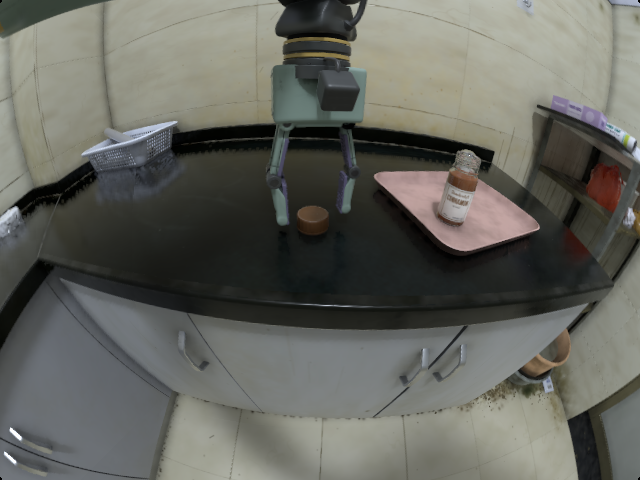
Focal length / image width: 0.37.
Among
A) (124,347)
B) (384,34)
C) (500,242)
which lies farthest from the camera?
(384,34)

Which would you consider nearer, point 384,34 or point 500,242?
point 500,242

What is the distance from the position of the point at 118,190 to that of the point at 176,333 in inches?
13.85

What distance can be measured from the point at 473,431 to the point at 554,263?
0.825 m

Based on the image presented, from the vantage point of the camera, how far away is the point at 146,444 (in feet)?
1.348

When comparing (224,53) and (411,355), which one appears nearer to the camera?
(411,355)

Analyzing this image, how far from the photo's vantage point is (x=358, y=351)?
0.296 m

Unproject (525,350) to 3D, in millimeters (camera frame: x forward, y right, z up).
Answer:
(344, 444, -239)

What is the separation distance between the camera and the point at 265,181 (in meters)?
0.400

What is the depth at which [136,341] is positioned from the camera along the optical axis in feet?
1.213

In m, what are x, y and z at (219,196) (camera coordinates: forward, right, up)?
(0.355, -0.160, 0.069)

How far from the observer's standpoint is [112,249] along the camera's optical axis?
0.243 meters

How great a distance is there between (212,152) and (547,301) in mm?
737

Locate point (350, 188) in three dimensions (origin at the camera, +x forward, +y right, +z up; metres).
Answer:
(0.266, 0.035, 0.058)

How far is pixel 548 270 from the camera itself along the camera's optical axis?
23.3 centimetres

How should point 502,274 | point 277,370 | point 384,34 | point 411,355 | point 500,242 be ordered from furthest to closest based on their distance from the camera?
point 384,34, point 277,370, point 411,355, point 500,242, point 502,274

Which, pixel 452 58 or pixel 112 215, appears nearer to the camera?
pixel 112 215

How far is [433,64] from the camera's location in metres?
0.493

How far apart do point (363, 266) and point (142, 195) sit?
1.379ft

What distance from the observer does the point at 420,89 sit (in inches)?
21.50

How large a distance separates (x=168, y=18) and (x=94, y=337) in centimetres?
90.6

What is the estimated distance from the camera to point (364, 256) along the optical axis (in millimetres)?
254

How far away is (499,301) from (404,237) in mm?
139
